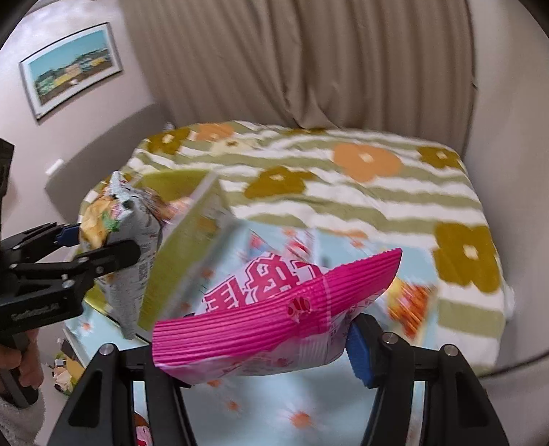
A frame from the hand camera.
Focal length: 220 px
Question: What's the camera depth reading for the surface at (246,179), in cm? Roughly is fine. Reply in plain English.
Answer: It's roughly 95cm from the lens.

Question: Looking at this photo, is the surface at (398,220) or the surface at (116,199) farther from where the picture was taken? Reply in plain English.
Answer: It's the surface at (398,220).

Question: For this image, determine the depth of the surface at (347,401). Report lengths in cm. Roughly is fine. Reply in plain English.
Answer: Estimated at 19cm.

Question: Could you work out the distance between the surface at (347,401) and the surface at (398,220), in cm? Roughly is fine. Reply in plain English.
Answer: 57cm

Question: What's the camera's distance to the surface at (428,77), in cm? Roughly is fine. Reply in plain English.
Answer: Looks like 78cm.

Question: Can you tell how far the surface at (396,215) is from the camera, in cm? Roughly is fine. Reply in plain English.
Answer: I'd estimate 64cm.

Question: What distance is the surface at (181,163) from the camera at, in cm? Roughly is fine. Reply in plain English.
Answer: It's roughly 118cm from the lens.

